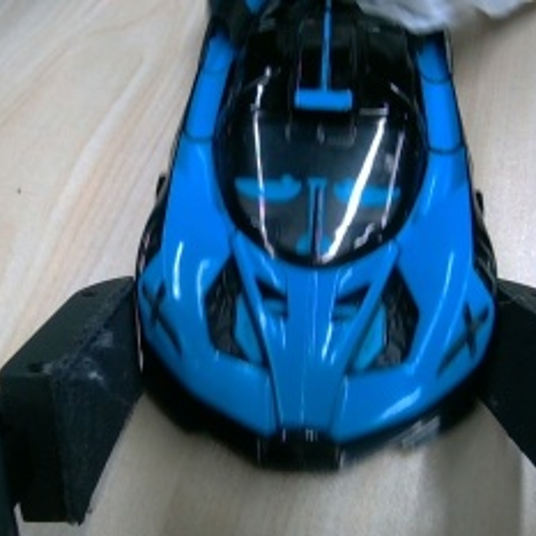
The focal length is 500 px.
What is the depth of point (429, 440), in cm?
9.8
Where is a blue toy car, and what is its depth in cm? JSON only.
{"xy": [318, 263], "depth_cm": 8.4}
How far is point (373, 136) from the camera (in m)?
0.09
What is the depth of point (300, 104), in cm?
9.5
